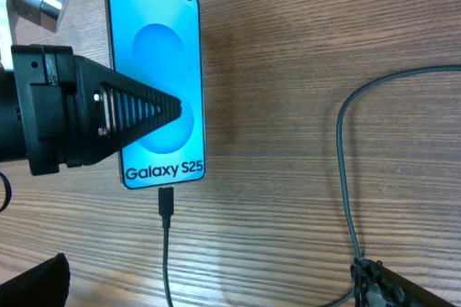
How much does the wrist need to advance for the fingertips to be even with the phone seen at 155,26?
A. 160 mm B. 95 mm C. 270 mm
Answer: A
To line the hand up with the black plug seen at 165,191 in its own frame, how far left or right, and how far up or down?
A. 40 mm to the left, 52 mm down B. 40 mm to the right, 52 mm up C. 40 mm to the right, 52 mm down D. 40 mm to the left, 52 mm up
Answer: A
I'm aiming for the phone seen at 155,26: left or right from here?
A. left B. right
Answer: A
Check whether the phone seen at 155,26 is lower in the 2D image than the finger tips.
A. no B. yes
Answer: A
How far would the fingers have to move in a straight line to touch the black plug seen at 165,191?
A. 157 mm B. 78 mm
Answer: A
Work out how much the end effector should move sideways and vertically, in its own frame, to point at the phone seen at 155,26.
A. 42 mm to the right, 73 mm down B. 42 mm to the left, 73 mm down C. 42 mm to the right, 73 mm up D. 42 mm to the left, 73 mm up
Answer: D
